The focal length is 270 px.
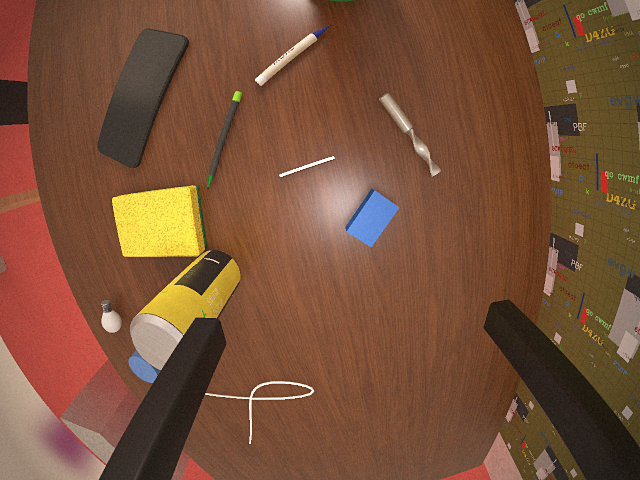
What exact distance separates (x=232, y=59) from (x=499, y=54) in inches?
11.20

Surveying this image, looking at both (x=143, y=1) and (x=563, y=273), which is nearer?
(x=143, y=1)

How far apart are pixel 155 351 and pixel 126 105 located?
0.251 metres

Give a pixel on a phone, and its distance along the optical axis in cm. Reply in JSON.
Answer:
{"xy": [140, 95], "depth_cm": 21.2}

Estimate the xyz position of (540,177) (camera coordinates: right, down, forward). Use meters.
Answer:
(0.264, -0.075, 0.241)

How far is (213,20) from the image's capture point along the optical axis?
0.645ft

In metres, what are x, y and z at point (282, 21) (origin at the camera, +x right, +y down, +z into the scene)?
(-0.036, -0.212, 0.200)

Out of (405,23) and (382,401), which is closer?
(405,23)

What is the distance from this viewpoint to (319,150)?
0.790ft

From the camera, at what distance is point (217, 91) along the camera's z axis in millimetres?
222

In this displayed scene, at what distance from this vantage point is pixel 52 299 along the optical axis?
128.0 centimetres

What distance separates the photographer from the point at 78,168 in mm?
241

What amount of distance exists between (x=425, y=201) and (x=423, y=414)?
34.8 cm

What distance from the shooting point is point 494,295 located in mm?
287

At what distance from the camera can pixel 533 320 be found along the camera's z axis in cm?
30.2

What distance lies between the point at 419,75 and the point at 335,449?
573mm

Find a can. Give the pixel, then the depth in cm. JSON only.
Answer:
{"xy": [184, 304], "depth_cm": 17.1}

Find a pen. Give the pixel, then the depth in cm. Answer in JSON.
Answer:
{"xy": [223, 137], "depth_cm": 23.0}

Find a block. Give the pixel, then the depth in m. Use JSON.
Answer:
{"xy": [371, 218], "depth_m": 0.244}

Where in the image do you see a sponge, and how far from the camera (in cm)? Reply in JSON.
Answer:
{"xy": [161, 222], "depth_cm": 23.8}

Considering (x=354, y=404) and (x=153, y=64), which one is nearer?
(x=153, y=64)

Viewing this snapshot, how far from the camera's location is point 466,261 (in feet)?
0.896
